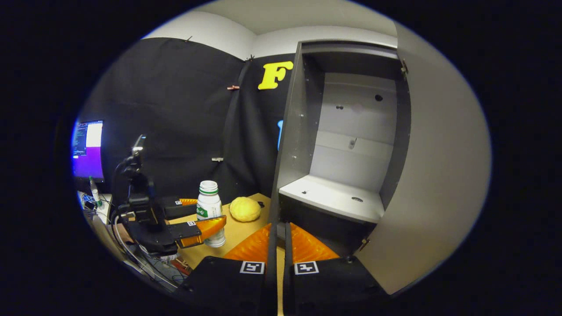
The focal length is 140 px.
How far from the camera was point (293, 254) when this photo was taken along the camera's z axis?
0.267ft

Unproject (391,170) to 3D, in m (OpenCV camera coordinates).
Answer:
(0.402, 0.040, 0.403)

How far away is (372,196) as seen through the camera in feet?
1.436

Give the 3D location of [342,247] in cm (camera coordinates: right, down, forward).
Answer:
(21.1, 34.4, 37.5)

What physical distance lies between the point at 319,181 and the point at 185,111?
1035 millimetres

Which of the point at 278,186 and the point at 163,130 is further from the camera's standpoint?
the point at 163,130

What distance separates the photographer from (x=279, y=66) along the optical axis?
785mm

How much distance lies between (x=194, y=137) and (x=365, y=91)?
1.096 meters

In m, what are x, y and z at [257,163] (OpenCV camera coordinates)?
(-0.171, 0.013, 0.946)

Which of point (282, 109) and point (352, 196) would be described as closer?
point (352, 196)

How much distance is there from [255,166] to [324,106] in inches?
24.45

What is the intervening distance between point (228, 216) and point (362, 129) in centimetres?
80.5

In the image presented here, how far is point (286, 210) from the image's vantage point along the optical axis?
54.2 centimetres

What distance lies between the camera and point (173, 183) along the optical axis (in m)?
0.866

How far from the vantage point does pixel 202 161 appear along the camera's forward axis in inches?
37.42

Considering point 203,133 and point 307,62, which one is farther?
point 203,133

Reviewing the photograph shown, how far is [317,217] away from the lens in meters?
0.580

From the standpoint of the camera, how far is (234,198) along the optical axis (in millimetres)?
1077

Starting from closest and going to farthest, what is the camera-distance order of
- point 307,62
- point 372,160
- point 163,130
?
point 307,62, point 372,160, point 163,130

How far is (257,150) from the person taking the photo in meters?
0.930

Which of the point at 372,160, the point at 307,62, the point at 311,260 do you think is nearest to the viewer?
the point at 311,260

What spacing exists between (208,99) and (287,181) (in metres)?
0.896

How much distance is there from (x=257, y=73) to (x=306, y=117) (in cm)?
75.3
